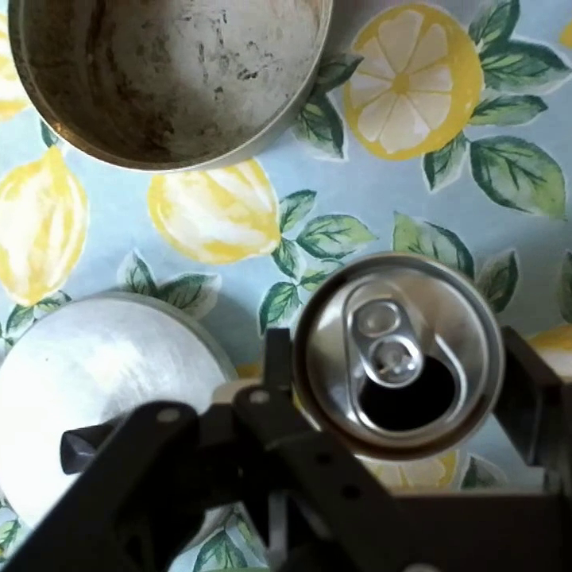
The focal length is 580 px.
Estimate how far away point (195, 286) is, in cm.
33.0
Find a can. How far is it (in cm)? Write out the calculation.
Pixel: (396, 338)
Opposite edges: (293, 357), (504, 357)
Apparent size = 504 - 293 = 211 px
True size: about 5.3 cm
Depth = focal length * true size / apparent size = 580 * 5.3 / 211 = 14.6 cm
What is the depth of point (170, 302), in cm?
33.2
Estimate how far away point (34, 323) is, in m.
0.326
